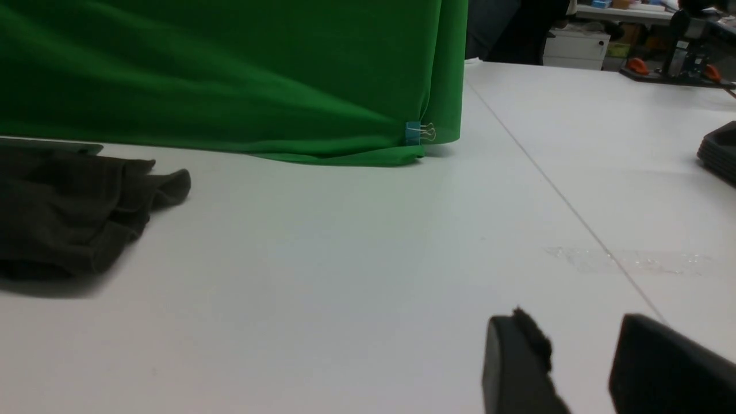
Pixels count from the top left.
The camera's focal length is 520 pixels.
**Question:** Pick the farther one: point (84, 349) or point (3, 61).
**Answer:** Probably point (3, 61).

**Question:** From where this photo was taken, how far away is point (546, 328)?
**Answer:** Approximately 41.3 centimetres.

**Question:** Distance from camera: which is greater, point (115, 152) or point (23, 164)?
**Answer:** Point (115, 152), I'd say.

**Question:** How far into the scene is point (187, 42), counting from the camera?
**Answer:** 61.9 centimetres.

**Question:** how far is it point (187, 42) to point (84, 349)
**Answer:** It's about 39.8 centimetres.

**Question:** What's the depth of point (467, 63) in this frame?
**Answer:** About 126.1 centimetres.

